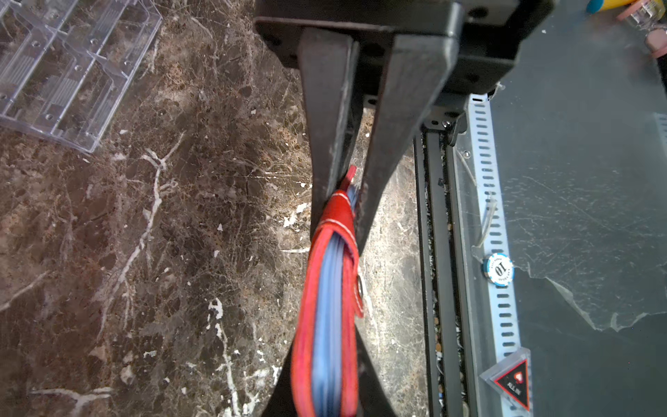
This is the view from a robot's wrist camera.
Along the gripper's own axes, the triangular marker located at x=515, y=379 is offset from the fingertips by two hundred twenty-eight millimetres right, two hundred sixteen millimetres down and ninety-six millimetres forward.
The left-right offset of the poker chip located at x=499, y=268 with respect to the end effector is two hundred thirty-three millimetres right.
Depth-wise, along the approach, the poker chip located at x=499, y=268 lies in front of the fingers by one hundred seventy-six millimetres.
